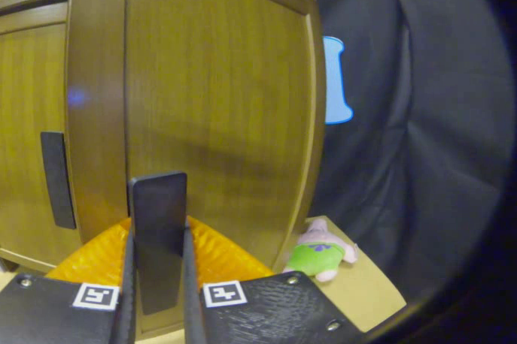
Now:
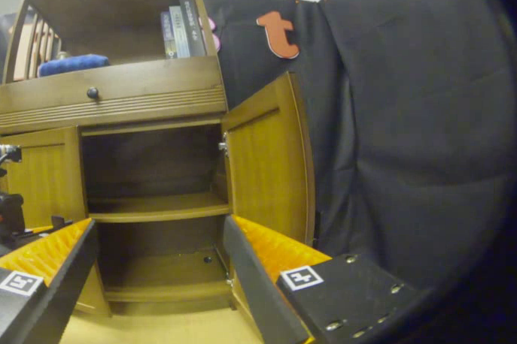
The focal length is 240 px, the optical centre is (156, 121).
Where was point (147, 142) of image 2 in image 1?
hidden
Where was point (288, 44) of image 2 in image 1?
out of view
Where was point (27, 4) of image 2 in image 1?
out of view
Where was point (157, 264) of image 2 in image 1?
hidden
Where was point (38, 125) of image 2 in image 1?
[9, 3]
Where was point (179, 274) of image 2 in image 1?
hidden
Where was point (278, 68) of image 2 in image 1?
out of view
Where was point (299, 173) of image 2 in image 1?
moved
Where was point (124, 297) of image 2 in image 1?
hidden
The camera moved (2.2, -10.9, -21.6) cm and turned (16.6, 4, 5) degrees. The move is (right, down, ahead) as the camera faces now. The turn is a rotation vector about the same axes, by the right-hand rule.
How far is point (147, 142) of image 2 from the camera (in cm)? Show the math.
Match in image 1: hidden, so can't triangulate
Depth ≈ 88.4 cm
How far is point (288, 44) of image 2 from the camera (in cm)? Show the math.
Match in image 1: out of view, so can't triangulate
Depth ≈ 95.8 cm
